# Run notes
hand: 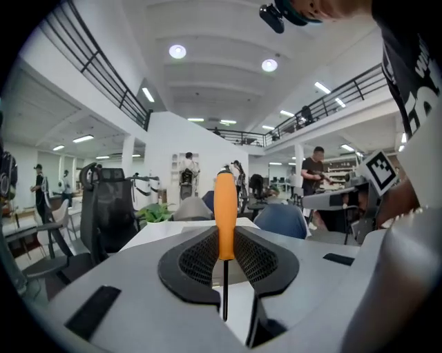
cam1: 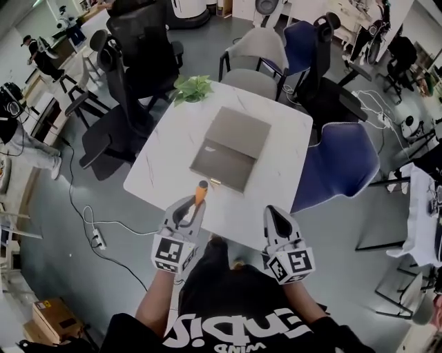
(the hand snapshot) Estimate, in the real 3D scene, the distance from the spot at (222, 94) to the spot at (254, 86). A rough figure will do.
182 centimeters
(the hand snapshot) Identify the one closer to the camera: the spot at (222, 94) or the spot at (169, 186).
the spot at (169, 186)
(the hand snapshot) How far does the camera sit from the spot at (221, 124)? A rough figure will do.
778 centimeters
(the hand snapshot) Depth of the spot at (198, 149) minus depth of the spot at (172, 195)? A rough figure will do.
56 centimeters
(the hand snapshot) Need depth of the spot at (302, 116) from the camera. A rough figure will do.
326 centimeters
